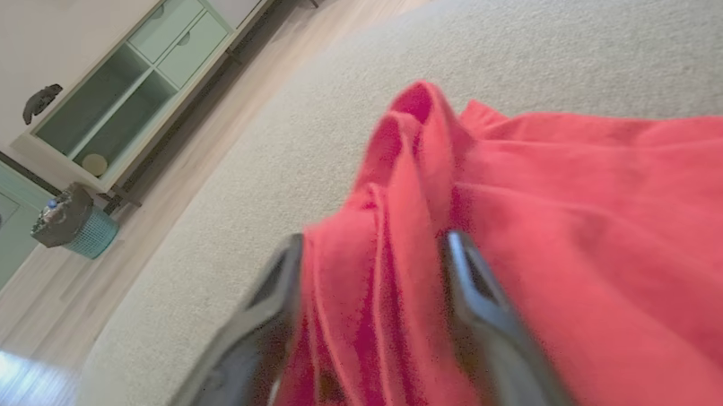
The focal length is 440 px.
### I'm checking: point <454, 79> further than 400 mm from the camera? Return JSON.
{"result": false}

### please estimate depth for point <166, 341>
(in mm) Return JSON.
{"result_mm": 316}

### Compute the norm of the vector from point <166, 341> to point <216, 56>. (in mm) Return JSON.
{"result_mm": 2109}

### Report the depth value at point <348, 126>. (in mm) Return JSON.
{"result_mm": 323}

